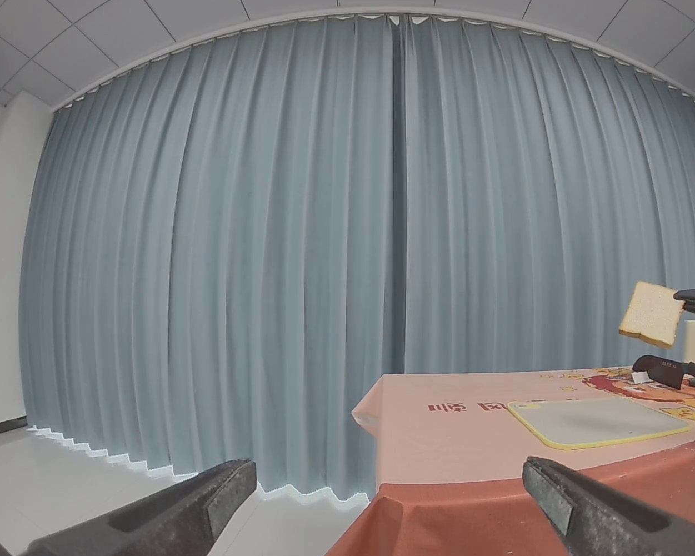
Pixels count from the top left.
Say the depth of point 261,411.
129 centimeters.
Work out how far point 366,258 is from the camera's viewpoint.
132 centimeters.
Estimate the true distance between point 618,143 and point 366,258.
173 centimeters.
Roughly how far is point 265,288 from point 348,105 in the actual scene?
105 centimeters.
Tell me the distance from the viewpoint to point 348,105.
146 centimeters.
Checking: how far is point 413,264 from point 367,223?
29 centimeters.
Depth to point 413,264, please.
128 centimeters.
